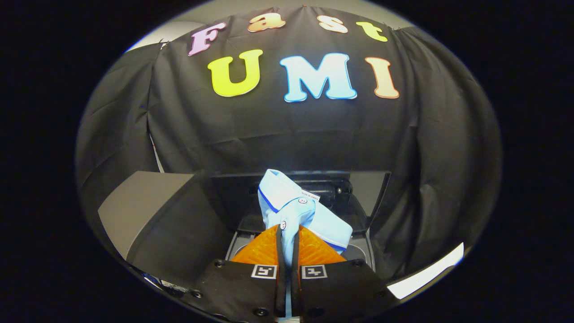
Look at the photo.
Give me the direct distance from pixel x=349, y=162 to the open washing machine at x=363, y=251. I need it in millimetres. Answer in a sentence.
I'd say 553 millimeters.

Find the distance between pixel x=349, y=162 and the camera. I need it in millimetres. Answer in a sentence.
It's about 741 millimeters away.

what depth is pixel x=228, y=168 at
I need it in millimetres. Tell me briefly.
About 835 millimeters.

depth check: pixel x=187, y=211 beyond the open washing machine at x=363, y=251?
nope

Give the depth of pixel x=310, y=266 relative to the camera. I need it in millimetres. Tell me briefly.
About 64 millimeters.

